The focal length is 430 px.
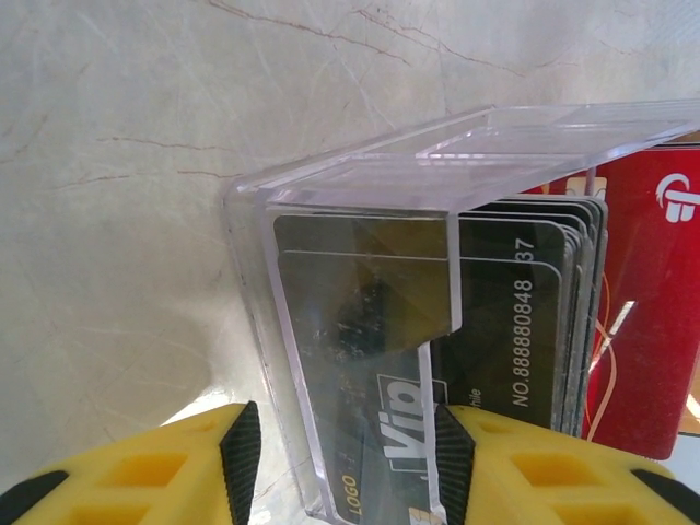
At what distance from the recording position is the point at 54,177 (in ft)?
0.23

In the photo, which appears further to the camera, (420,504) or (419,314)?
(420,504)

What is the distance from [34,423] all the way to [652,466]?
0.10 m

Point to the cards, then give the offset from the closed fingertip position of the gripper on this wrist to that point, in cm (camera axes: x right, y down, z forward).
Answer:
[514, 328], offset (2.9, -2.4, -1.9)

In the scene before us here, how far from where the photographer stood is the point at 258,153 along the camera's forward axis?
0.09m

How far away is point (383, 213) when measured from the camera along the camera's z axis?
0.07 metres

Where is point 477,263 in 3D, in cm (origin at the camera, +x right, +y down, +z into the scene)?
(2.2, 0.0, 7.2)

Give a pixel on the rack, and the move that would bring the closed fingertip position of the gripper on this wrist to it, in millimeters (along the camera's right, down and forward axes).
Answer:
[361,181], offset (3, -52, -4)

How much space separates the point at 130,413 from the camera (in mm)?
89

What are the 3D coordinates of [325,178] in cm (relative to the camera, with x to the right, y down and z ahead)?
(-0.4, -1.9, 9.5)

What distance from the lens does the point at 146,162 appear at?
7.9 cm

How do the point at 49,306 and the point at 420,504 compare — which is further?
the point at 420,504

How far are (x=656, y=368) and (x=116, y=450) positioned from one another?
0.12 meters

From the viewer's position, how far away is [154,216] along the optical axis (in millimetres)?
82

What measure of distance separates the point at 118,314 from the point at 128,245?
0.54 inches

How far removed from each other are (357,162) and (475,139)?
0.04 m

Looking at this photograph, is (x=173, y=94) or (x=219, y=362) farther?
(x=219, y=362)

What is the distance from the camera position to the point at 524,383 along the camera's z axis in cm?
7.7

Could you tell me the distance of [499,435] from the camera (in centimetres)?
7.3
